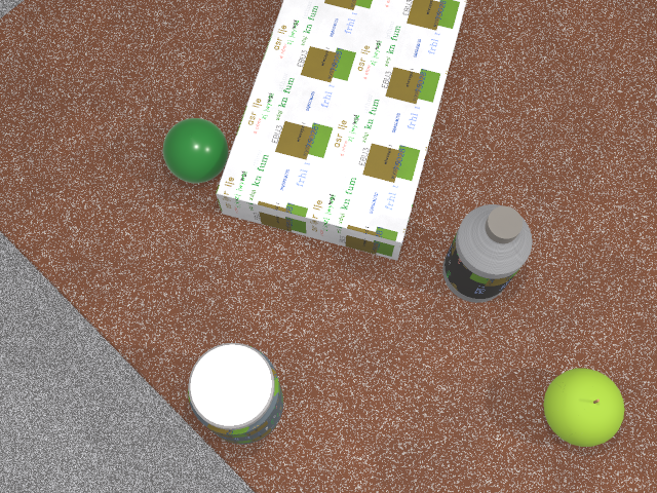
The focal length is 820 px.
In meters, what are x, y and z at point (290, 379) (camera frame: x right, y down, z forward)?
(-0.038, 0.130, 0.799)

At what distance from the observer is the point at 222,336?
0.812m

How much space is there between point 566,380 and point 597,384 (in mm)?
28

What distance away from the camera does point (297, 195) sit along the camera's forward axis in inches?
31.48

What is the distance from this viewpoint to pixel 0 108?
0.891m

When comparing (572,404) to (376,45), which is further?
(376,45)

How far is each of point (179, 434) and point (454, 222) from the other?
82.6 cm

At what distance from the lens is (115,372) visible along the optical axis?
1.511 metres

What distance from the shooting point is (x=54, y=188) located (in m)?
0.862

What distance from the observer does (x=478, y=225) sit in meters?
0.725

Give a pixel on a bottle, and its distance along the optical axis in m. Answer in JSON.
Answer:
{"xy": [487, 253], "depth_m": 0.721}

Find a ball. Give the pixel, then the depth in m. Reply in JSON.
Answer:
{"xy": [195, 150], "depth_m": 0.807}

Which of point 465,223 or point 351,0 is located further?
point 351,0

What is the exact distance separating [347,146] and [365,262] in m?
0.120

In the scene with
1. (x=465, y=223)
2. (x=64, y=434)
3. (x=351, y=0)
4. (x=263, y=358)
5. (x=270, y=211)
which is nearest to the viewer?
(x=263, y=358)

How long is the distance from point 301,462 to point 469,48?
0.488 m

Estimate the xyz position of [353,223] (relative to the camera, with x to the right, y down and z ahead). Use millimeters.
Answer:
(24, -22, 791)

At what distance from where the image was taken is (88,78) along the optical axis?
904 mm

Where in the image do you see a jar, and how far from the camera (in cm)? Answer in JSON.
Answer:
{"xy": [236, 392], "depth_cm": 67.9}

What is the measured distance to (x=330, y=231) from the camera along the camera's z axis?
31.97 inches
